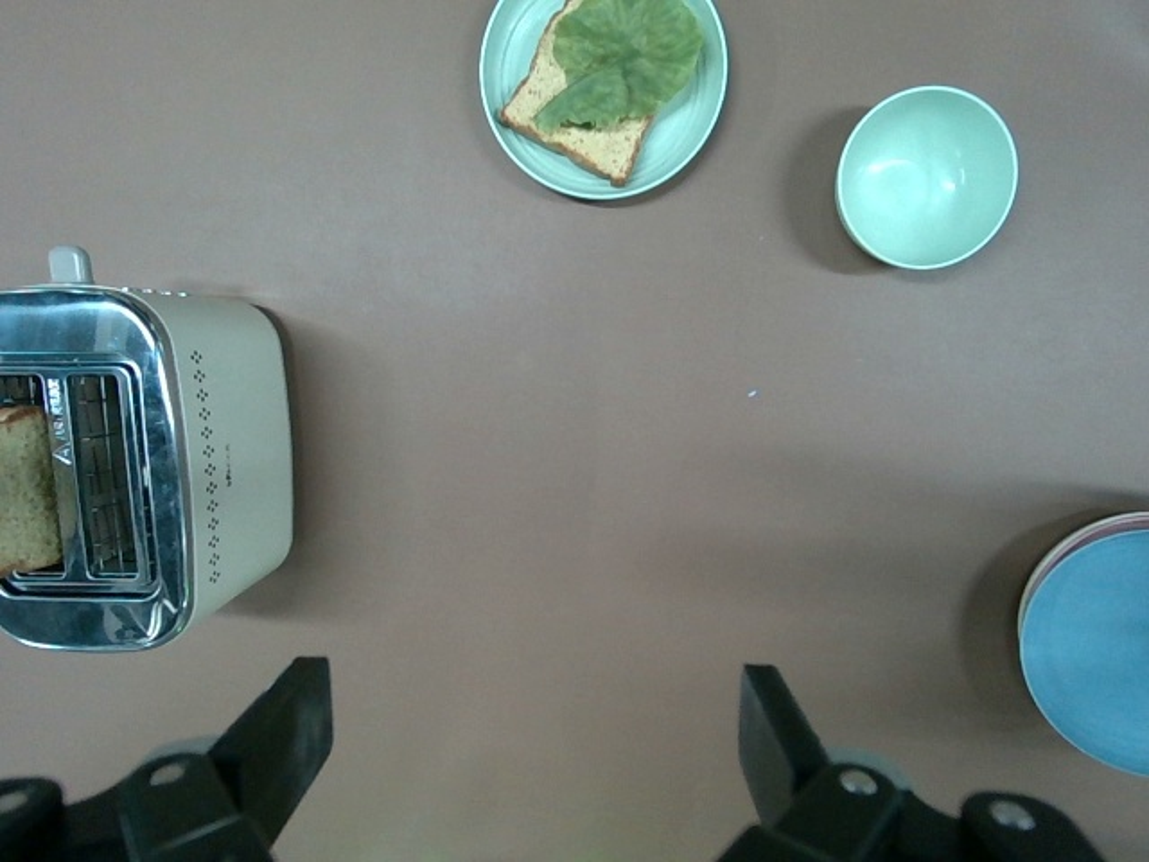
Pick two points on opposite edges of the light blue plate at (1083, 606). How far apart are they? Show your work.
True size: about 19.0 cm
Edges: (1084, 534), (1084, 751)
Apparent size = 751 - 534 = 217 px
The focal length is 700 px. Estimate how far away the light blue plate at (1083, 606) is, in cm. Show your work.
Distance from the camera = focal length * true size / apparent size = 700 * 19.0 / 217 = 61.3 cm
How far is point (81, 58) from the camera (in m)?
0.592
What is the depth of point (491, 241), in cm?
59.9
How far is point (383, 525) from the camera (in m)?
0.636
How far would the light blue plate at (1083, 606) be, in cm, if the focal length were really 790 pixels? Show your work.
Distance from the camera = focal length * true size / apparent size = 790 * 19.0 / 217 = 69.2 cm
